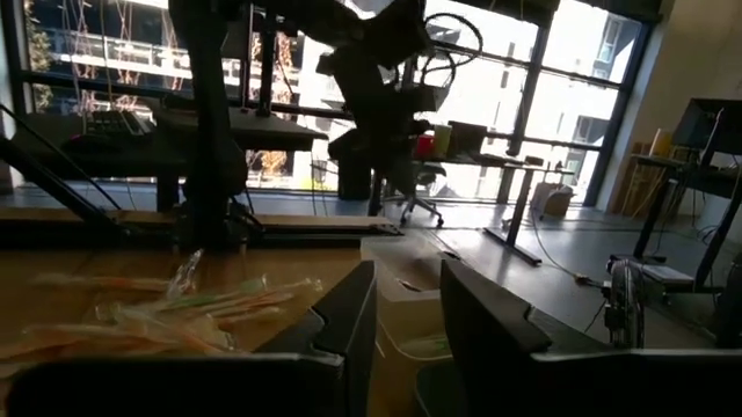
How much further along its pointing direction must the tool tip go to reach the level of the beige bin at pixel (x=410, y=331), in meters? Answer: Roughly 0.311 m.
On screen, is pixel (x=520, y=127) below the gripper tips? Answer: No.
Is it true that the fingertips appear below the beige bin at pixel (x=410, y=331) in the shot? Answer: No.
